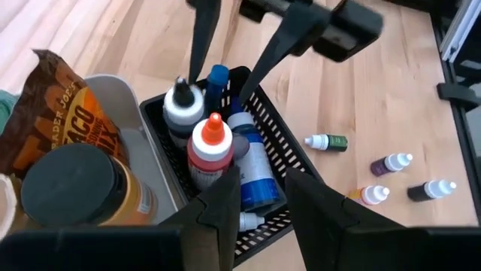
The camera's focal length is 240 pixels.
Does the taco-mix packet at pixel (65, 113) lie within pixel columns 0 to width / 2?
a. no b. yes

b

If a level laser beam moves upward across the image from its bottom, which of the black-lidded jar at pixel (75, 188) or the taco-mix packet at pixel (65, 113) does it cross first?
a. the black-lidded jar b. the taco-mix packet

a

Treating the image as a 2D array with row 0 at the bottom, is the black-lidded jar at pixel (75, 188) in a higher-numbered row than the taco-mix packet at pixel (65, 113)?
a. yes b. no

b

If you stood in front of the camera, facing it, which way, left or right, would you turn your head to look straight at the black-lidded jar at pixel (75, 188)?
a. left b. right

b

